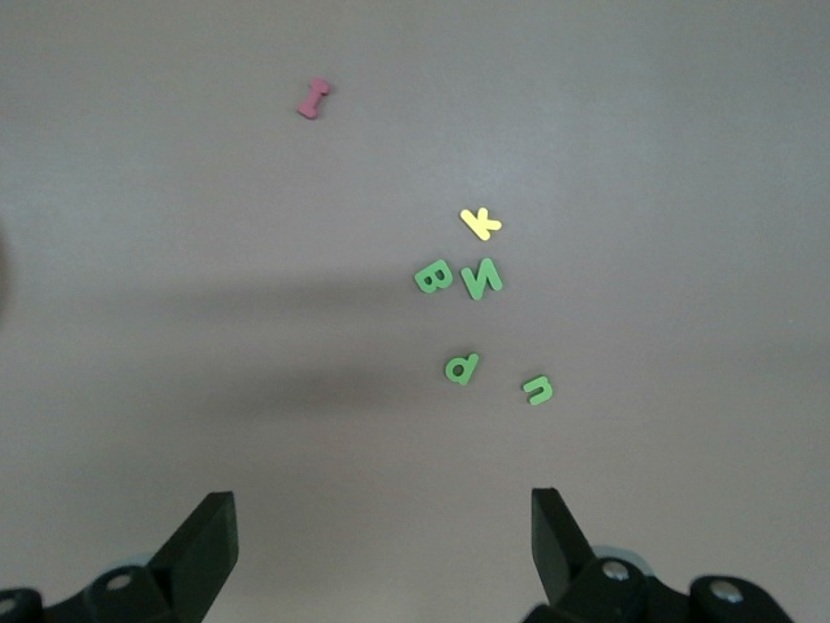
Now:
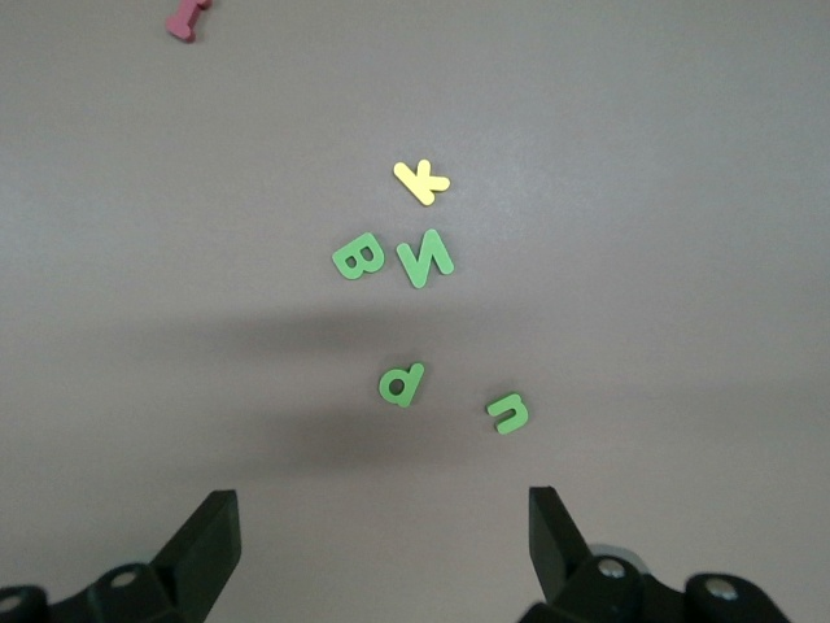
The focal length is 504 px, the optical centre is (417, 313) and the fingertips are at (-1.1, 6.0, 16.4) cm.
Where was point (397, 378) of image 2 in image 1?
[459, 364]
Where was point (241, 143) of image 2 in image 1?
[348, 192]
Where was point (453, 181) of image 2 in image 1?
[503, 223]
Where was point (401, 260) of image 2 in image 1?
[464, 279]
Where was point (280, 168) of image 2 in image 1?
[377, 211]
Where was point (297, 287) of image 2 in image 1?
[388, 298]
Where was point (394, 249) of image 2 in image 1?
[459, 272]
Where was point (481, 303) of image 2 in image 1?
[521, 310]
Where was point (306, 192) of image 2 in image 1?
[396, 229]
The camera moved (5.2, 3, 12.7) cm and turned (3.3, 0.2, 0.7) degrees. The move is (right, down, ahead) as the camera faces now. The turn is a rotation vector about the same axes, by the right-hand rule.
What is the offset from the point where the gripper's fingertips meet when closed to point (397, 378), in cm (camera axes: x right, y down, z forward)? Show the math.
In image 1: (459, 364)
Lens distortion: small
Corrected for the turn = (459, 364) rotated by (-3.3, -0.2, -0.7) degrees = (458, 393)
Disparity in x = 458 - 397 = 61 px
Pixels from centre = 458 - 417 = 41 px
Depth = (focal length × move right - pixels from centre × move ahead) / disparity = (504 × 5.2 - 41 × 12.7) / 61 = (2620.8 - 520.7) / 61 = 2100.1 / 61 = 34.4 cm
Right of the camera = (x - centre x) × depth / focal length = (397 - 417) × 34.4 / 504 = -1.4 cm
Down from the camera = (y - centre y) × depth / focal length = (378 - 313) × 34.4 / 504 = 4.4 cm
From the fingertips = (right, down, depth) - fingertips = (-1.4, 4.4, 34.4) - (-1.1, 6.0, 16.4) = (-0.3, -1.6, 18.0) cm
If I closed now, would that point be between the fingertips? no
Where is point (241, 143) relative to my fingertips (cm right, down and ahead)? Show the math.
In image 1: (348, 192)
Lens distortion: small
Corrected for the turn = (348, 192) rotated by (-3.3, -0.2, -0.7) degrees = (346, 223)
Disparity in x = 346 - 241 = 105 px
Pixels from centre = 346 - 417 = -71 px
Depth = (focal length × move right - pixels from centre × move ahead) / disparity = (504 × 5.2 - (-71) × 12.7) / 105 = (2620.8 - (-901.7)) / 105 = 3522.5 / 105 = 33.5 cm
Right of the camera = (x - centre x) × depth / focal length = (241 - 417) × 33.5 / 504 = -11.7 cm
Down from the camera = (y - centre y) × depth / focal length = (143 - 313) × 33.5 / 504 = -11.3 cm
From the fingertips = (right, down, depth) - fingertips = (-11.7, -11.3, 33.5) - (-1.1, 6.0, 16.4) = (-10.6, -17.3, 17.1) cm
If I closed now, would that point be between the fingertips? no
